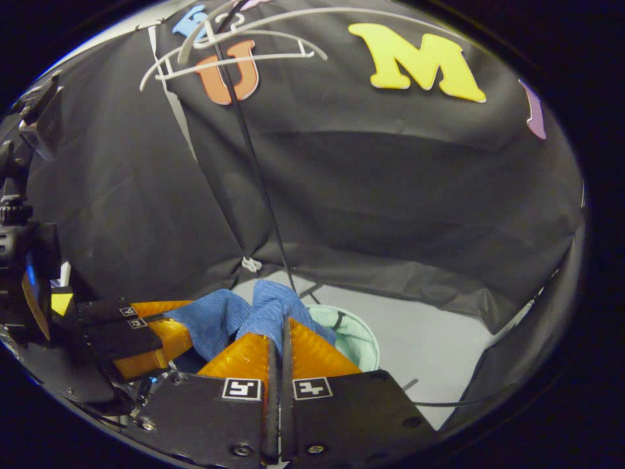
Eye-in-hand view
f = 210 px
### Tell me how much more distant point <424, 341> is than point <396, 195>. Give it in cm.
approx. 16.3cm

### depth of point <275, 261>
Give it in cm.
approx. 128.6cm

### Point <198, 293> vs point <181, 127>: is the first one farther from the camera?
yes

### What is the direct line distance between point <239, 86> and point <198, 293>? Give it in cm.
approx. 130.5cm

